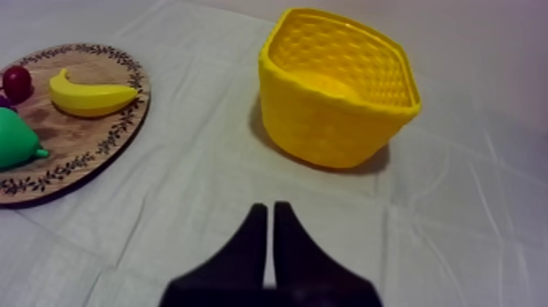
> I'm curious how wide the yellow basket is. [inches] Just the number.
6.1
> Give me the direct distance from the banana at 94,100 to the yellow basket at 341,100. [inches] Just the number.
10.6
